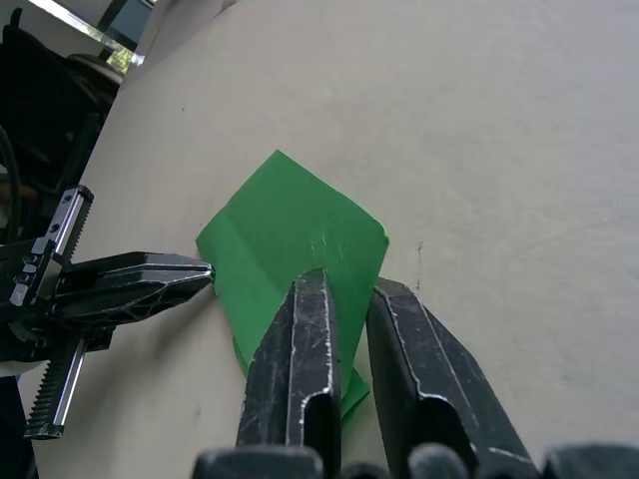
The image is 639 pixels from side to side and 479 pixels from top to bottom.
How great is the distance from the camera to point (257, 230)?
6.86 inches

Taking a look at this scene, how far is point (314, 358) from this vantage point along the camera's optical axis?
0.064 metres

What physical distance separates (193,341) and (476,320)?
0.144 meters

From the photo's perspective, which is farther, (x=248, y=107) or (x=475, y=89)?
(x=248, y=107)

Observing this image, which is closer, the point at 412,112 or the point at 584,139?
the point at 584,139

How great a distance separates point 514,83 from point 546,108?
0.016m

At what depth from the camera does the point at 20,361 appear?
189mm

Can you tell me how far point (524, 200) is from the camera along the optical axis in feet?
0.357

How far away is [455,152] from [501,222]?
3.2 centimetres

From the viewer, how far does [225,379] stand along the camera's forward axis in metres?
0.166

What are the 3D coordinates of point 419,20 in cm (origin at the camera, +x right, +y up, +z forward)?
(4.4, 9.5, 16.9)

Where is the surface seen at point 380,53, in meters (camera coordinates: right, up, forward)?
(0.028, 0.085, 0.179)

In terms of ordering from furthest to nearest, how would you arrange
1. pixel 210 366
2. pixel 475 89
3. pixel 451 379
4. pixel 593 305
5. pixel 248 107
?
pixel 248 107 → pixel 210 366 → pixel 475 89 → pixel 593 305 → pixel 451 379

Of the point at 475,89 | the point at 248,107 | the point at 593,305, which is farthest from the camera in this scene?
the point at 248,107

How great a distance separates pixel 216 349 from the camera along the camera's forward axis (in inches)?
7.07

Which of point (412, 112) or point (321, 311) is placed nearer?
point (321, 311)

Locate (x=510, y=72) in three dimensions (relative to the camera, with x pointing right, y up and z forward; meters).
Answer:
(0.063, 0.054, 0.127)

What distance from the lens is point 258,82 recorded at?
10.40 inches

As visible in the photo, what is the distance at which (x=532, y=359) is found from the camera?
0.092m

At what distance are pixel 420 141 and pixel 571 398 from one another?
93 mm

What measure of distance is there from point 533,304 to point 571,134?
0.161ft

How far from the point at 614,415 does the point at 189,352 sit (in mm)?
173

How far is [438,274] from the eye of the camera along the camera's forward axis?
0.387ft
